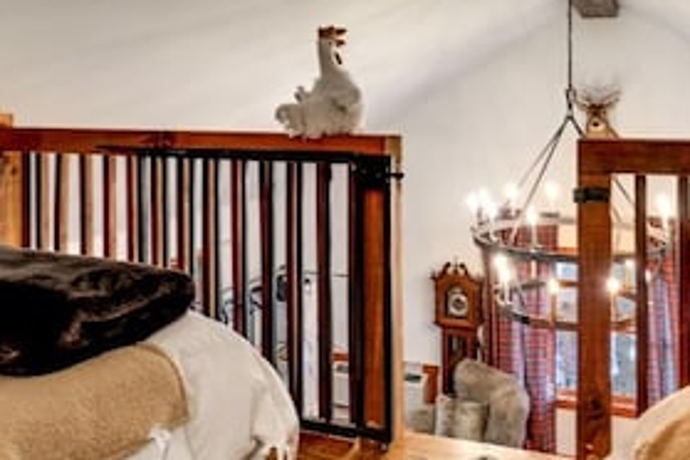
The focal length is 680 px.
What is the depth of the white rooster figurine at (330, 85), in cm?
223.8
